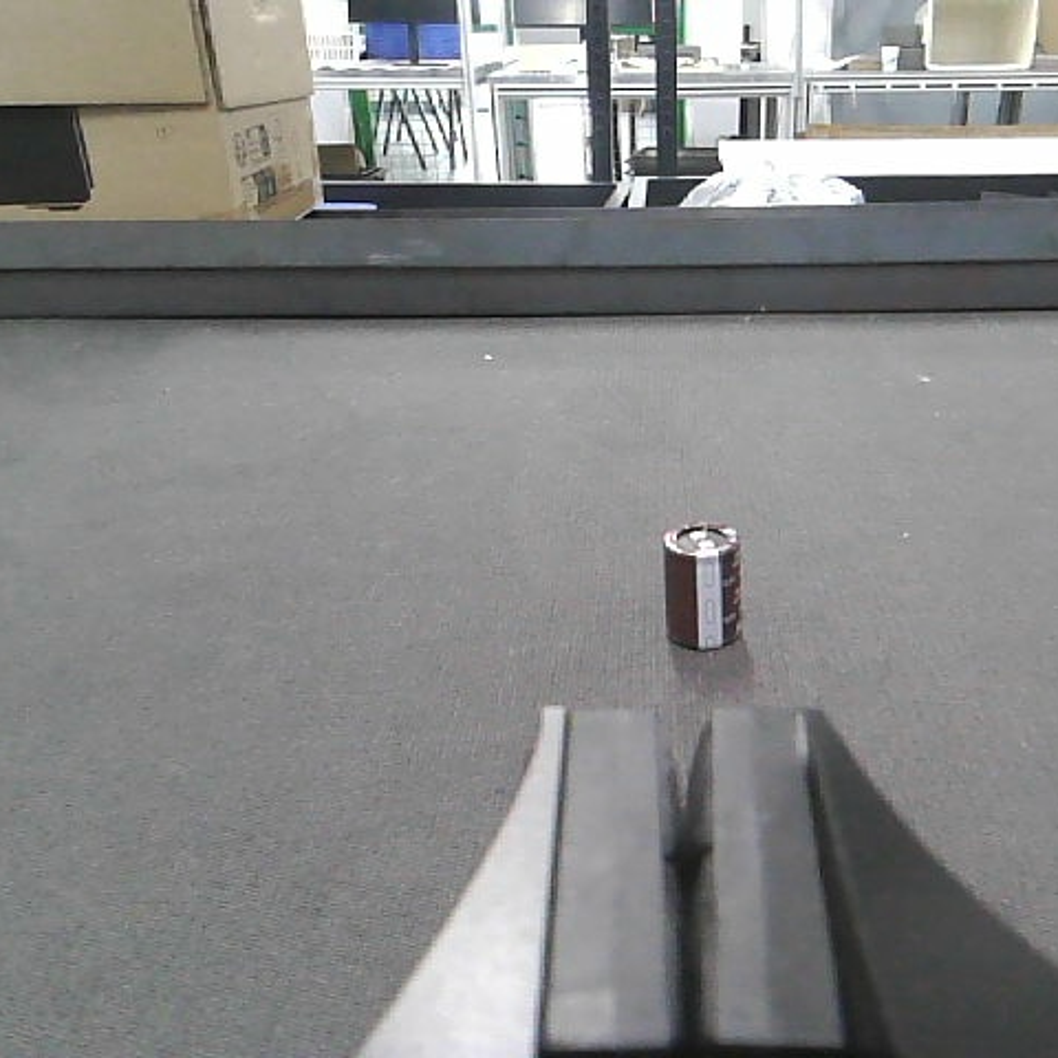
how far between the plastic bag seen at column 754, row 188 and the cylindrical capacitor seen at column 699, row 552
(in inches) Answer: ~51.4 inches
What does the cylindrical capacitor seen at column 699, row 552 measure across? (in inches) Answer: ~1.1 inches
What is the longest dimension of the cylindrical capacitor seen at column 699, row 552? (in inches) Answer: ~1.9 inches
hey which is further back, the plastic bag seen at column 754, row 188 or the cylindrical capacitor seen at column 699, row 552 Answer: the plastic bag
